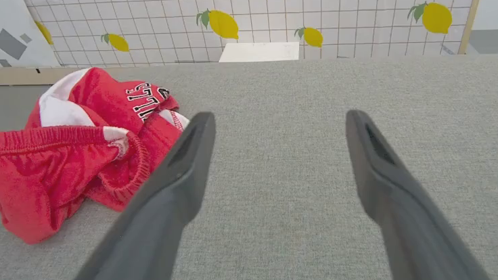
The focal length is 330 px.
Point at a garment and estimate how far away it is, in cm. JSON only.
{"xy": [105, 124], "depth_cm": 28.4}
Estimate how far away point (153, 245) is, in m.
0.063
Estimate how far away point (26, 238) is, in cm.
23.6
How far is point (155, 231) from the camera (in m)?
0.065
